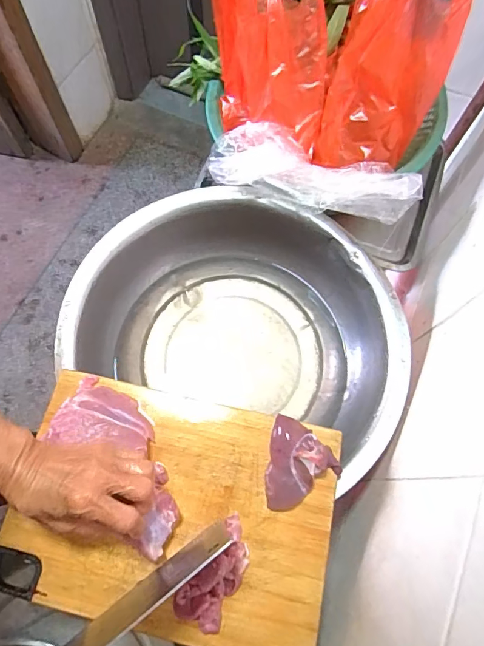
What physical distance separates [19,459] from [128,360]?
0.267 metres

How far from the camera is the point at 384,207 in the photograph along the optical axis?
593 millimetres

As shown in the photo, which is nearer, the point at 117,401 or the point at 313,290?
the point at 117,401

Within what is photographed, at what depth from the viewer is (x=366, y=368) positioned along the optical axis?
1.930 feet

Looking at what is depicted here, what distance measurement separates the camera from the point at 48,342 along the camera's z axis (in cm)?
118.6

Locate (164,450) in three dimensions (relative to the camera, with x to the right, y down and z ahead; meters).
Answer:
(-0.086, 0.139, 0.468)

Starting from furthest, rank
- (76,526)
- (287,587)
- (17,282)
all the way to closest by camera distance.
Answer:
(17,282)
(287,587)
(76,526)

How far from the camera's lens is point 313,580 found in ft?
1.404

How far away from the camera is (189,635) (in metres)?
0.406

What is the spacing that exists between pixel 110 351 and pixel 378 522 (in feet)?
1.349

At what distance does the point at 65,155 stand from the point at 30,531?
51.50 inches

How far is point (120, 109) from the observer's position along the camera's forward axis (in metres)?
1.440

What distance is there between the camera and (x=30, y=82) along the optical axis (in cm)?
117.3

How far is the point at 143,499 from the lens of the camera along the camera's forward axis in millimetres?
376

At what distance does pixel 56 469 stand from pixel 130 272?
1.123 feet

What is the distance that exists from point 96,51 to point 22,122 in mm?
316

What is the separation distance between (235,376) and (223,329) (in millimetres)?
76

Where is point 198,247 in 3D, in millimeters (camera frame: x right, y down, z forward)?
(-68, -117, 662)

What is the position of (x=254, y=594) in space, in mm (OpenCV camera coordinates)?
(12, 264, 422)

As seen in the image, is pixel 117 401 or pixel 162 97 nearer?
pixel 117 401

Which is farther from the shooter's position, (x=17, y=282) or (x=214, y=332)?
(x=17, y=282)

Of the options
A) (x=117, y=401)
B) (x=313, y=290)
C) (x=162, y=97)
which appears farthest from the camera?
(x=162, y=97)

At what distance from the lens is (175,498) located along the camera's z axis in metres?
0.449
